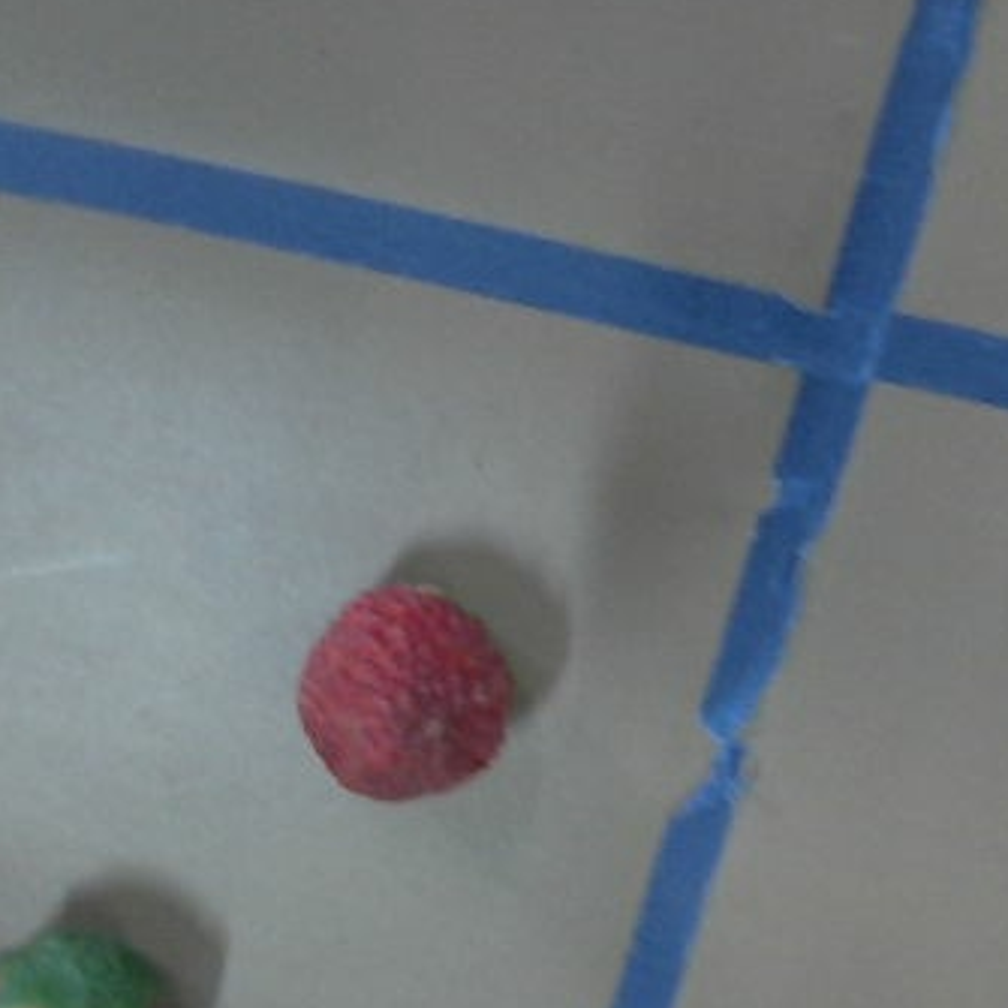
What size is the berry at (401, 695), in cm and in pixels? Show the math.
Real span ≈ 2.9 cm
Opposite edges: (317, 752), (490, 637)
Apparent span = √((490 − 317)² + (752 − 637)²) = 208 px
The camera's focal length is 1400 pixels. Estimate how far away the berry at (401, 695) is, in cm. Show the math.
Depth = focal length × real span / apparent span = 1400 × 2.9 / 208 = 19.5 cm
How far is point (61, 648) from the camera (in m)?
0.224
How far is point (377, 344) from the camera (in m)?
0.203
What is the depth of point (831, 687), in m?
0.209
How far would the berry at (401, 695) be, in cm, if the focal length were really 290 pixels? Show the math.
Depth = focal length × real span / apparent span = 290 × 2.9 / 208 = 4.0 cm
